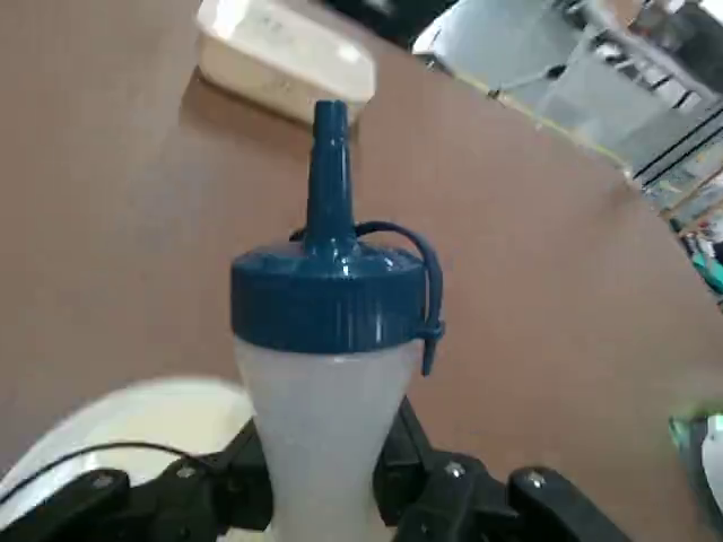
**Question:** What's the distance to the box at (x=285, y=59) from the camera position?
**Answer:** The box at (x=285, y=59) sits about 45.3 cm away.

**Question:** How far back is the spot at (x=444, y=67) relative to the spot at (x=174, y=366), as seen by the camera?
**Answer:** Looks like 182.3 cm.

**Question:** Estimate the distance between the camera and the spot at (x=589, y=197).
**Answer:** About 78.0 cm.

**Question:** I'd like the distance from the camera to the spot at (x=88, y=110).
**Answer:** About 38.1 cm from the camera.

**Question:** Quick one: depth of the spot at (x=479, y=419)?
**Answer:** 39.3 cm.

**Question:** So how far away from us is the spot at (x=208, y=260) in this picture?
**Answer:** Roughly 35.4 cm.

